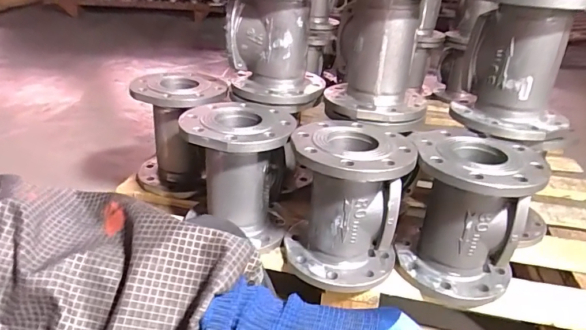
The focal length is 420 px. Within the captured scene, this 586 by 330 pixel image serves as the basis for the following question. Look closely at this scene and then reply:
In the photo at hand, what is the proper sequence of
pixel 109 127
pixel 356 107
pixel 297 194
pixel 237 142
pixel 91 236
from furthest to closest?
pixel 109 127 > pixel 297 194 > pixel 356 107 > pixel 237 142 > pixel 91 236

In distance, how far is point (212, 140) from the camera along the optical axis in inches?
25.07

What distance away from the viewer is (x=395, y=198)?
25.66 inches

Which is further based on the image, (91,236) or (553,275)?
(553,275)

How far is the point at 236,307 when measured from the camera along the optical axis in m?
0.200

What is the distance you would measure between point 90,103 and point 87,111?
0.289ft

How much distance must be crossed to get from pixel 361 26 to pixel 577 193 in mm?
672

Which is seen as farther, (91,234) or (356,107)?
(356,107)

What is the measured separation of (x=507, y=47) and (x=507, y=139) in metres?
0.155

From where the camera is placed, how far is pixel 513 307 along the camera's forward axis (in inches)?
26.37

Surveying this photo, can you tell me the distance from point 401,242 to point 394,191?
0.565 feet

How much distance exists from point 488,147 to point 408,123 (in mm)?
139

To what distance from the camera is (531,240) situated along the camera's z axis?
797mm

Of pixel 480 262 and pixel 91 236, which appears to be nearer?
pixel 91 236

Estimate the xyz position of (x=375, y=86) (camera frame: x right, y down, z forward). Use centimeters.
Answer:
(14.5, -13.9, 73.6)

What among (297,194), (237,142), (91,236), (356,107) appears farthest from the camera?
(297,194)

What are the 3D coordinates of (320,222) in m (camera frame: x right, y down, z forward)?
(0.045, 0.095, 0.685)

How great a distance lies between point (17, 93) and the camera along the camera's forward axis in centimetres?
174.1

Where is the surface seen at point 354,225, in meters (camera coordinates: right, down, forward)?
(0.097, 0.095, 0.658)

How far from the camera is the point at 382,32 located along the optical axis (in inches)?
27.61

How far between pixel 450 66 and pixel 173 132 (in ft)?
3.851

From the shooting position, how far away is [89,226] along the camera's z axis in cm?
25.4

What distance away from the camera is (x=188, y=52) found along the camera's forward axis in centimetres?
261.1
